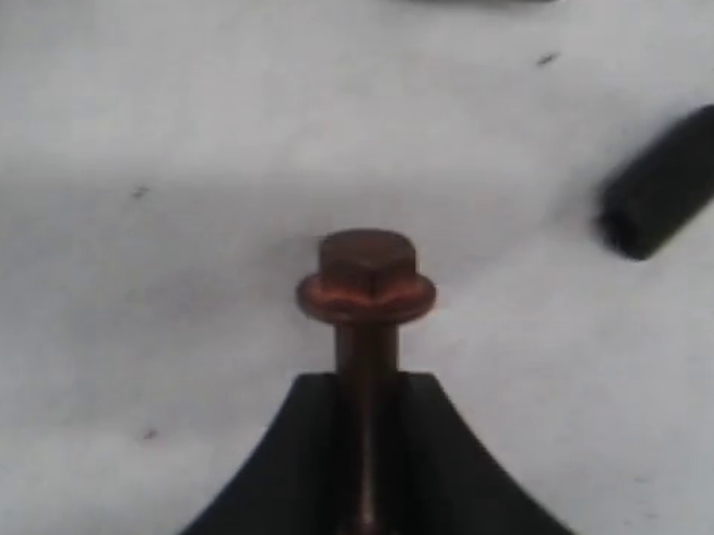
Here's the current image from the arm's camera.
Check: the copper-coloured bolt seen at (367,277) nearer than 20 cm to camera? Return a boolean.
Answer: True
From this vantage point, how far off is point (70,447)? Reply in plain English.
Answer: The depth is 13.9 cm.
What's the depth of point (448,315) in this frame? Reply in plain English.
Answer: I'd say 16.7 cm.
